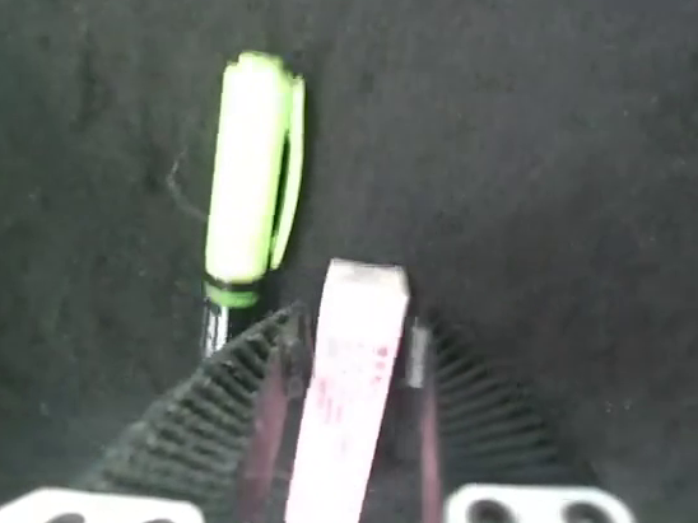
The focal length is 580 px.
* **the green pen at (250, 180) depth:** 10.8 centimeters
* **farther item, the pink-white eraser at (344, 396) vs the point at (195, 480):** the pink-white eraser at (344, 396)
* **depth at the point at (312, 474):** 13.3 centimeters
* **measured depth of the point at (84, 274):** 12.7 centimeters
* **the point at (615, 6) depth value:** 10.5 centimeters
